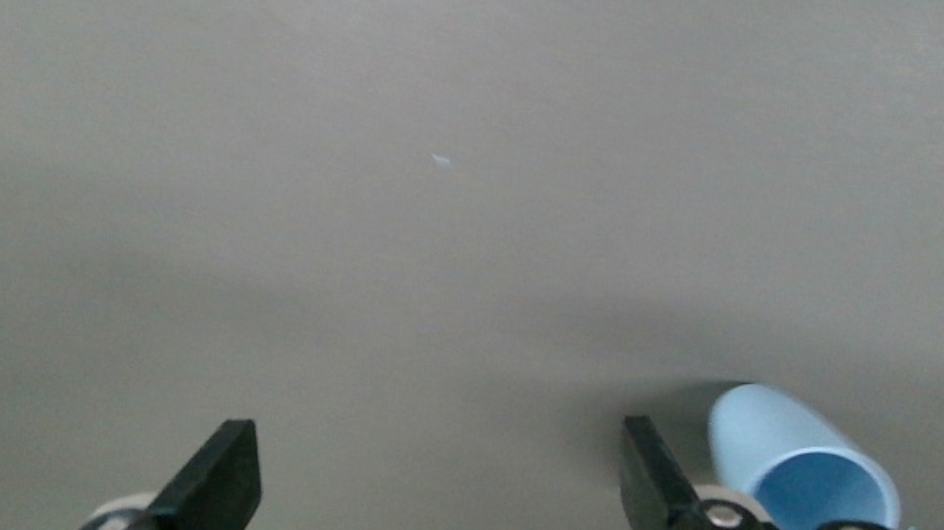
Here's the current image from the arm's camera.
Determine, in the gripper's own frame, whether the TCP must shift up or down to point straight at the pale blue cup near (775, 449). Down.
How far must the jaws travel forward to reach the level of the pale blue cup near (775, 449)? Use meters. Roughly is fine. 0.17 m.
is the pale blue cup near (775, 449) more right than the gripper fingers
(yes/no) yes
